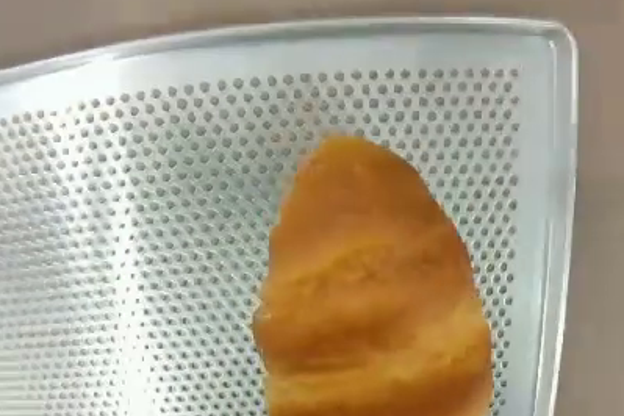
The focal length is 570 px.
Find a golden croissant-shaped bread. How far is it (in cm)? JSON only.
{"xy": [371, 327], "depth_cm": 9.7}
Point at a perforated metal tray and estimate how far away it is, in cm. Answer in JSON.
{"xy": [75, 207], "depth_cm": 26.9}
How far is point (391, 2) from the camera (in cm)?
25.4
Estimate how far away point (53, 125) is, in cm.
25.1
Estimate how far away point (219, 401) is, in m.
0.319
